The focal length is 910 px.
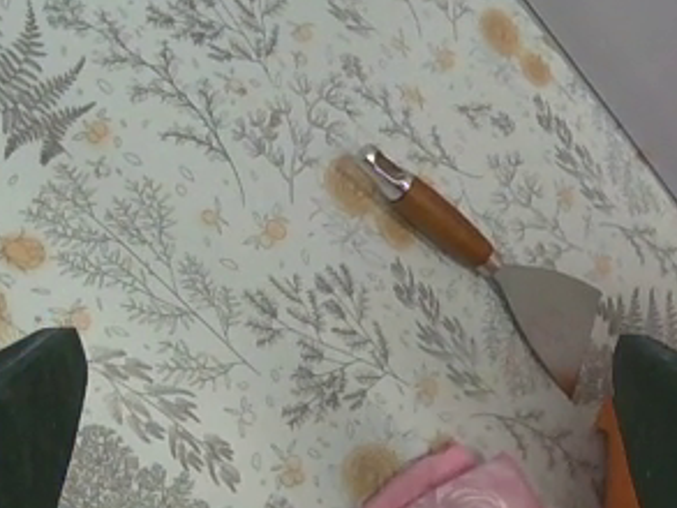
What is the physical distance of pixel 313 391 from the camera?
0.529 metres

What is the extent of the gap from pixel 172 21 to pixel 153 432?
246 millimetres

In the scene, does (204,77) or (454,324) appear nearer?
(204,77)

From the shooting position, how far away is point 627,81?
730 millimetres

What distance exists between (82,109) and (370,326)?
212 mm

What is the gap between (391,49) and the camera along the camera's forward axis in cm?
63.1

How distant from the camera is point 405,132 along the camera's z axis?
24.27 inches

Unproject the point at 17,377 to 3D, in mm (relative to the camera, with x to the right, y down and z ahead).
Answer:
(-44, 17, 124)

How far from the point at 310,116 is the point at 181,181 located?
10.4 cm

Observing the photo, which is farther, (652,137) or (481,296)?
(652,137)

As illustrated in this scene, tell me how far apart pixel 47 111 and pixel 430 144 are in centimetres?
25.8

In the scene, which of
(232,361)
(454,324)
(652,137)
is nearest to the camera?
(232,361)

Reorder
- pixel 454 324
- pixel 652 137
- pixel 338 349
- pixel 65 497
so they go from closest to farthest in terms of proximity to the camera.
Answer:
pixel 65 497, pixel 338 349, pixel 454 324, pixel 652 137

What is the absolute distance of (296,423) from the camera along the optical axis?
518 mm

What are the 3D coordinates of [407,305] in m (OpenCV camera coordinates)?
(0.044, 0.033, 0.578)

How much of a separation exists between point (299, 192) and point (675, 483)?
452 millimetres

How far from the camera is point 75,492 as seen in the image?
448 millimetres

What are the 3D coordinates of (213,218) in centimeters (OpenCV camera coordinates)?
(-7.2, -2.1, 52.7)

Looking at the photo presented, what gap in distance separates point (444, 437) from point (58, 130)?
0.293 metres

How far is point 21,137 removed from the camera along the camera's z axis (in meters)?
0.484

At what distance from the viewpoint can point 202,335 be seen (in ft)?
1.654

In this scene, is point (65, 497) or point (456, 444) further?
point (456, 444)

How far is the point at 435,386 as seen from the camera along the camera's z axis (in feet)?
1.876
